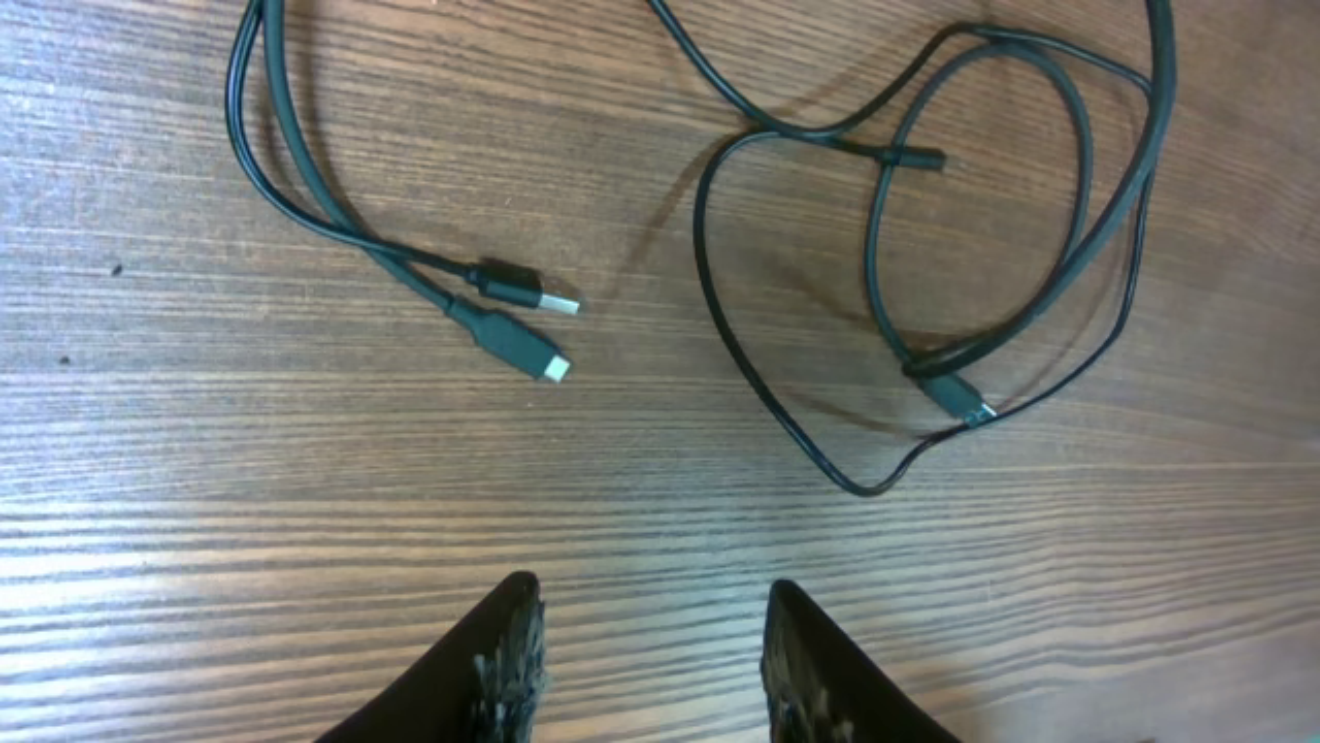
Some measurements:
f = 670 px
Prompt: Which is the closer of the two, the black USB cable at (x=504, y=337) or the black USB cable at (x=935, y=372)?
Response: The black USB cable at (x=504, y=337)

